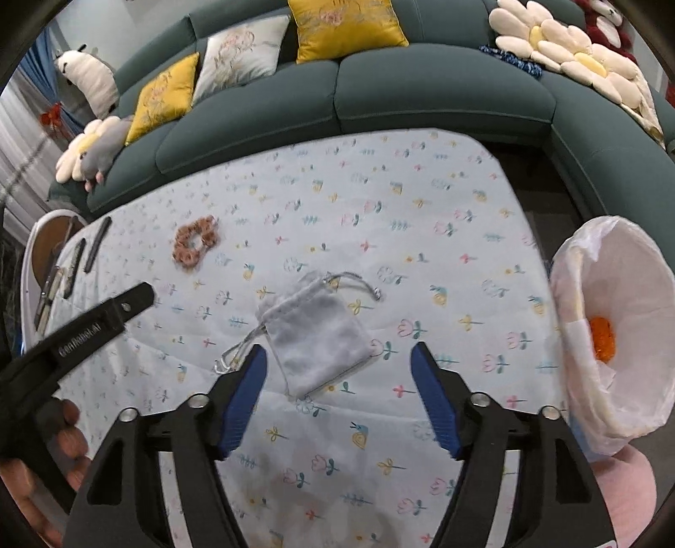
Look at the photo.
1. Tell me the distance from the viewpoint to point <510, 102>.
It's roughly 49.4 cm from the lens.
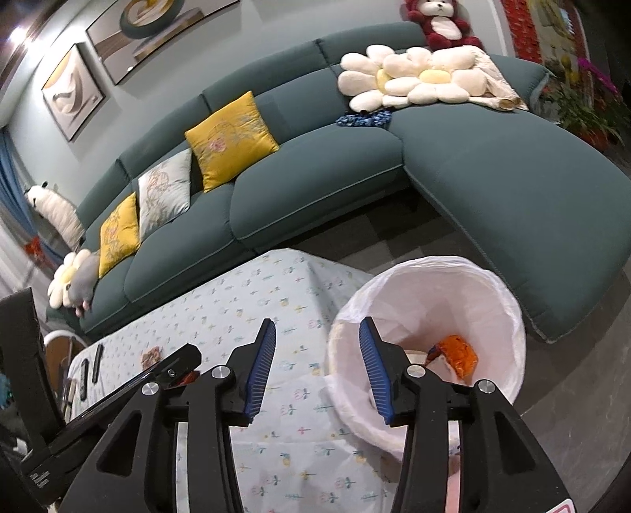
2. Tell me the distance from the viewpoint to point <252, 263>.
It's roughly 52.8 cm from the lens.
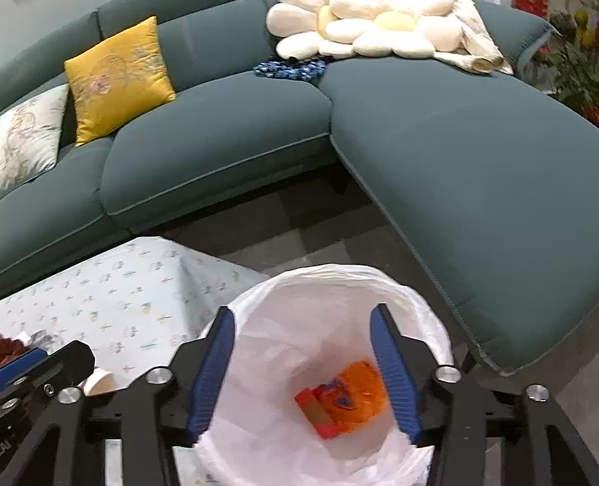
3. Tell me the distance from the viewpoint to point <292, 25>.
It's roughly 106.2 cm from the lens.
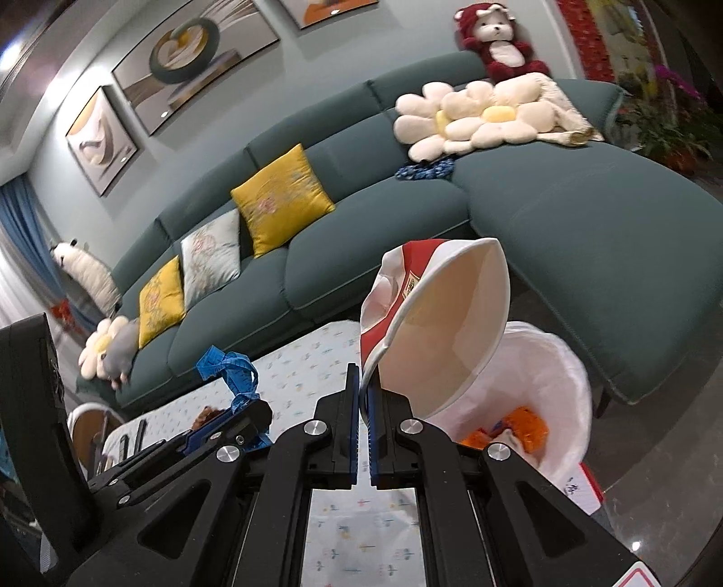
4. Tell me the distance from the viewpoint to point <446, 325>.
It's roughly 15.3 cm from the lens.
